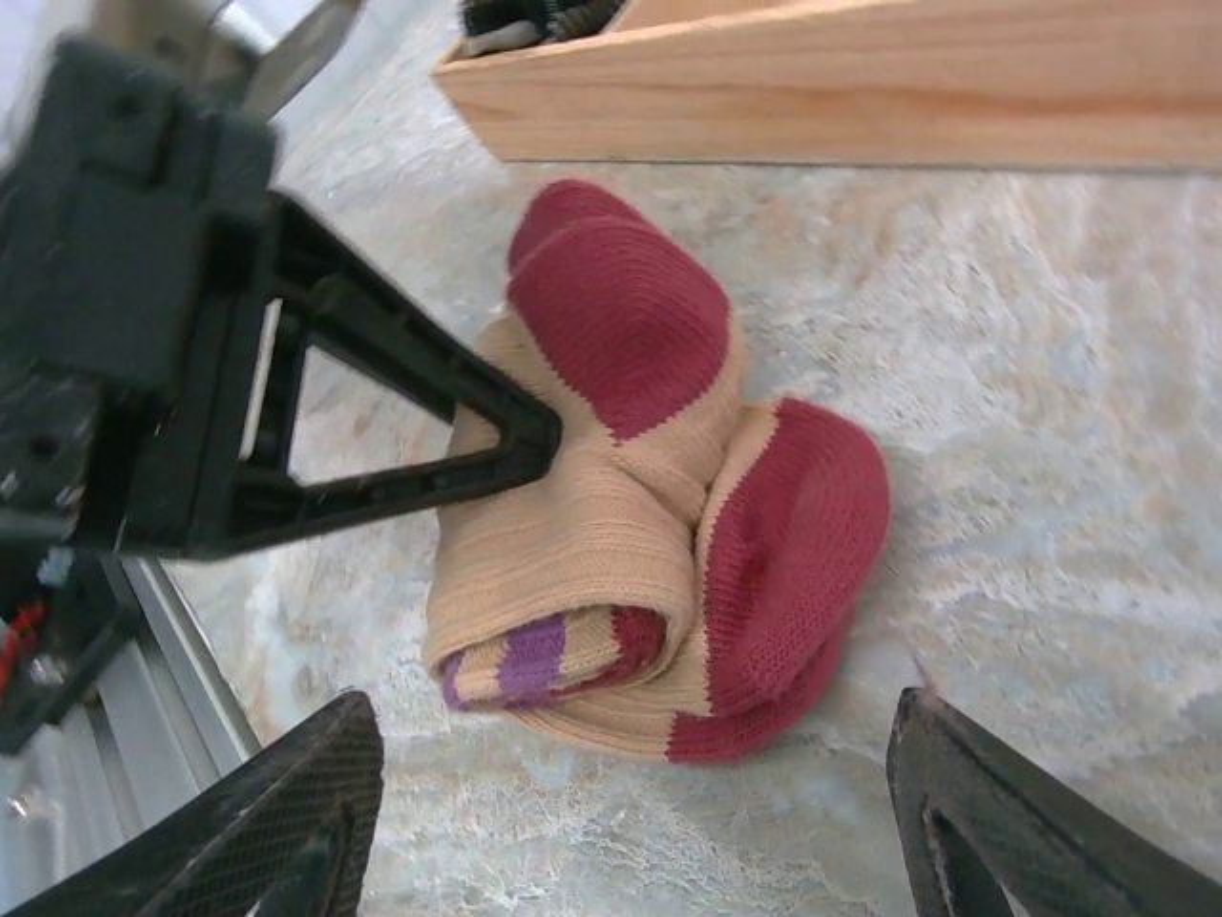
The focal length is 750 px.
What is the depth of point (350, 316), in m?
0.143
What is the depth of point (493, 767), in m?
0.179
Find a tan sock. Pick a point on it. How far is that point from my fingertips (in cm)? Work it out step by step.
Where the fingertips would meet: pixel (634, 732), depth ≈ 9.5 cm
Tan sock: pixel (632, 516), depth ≈ 15.2 cm
Ahead = object depth − fingertip depth = 15.2 − 9.5 = 5.7 cm
Right of the fingertips ≈ 0.1 cm
Down from the fingertips ≈ -2.3 cm
Total distance = √(ahead² + right² + down²) = √(5.7² + 0.1² + (-2.3)²) = 6.1 cm
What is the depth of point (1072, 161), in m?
0.182
